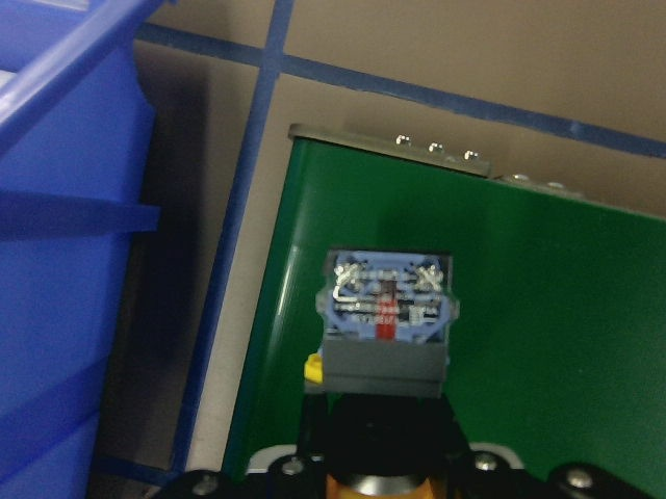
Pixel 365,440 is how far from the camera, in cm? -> Around 13.5 centimeters
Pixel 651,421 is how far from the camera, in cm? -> Around 19.4 centimeters
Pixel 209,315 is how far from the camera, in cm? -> Around 26.5 centimeters
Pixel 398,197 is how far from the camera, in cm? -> Around 19.2 centimeters
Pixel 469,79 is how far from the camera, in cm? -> Around 25.6 centimeters
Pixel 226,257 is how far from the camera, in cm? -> Around 26.3 centimeters
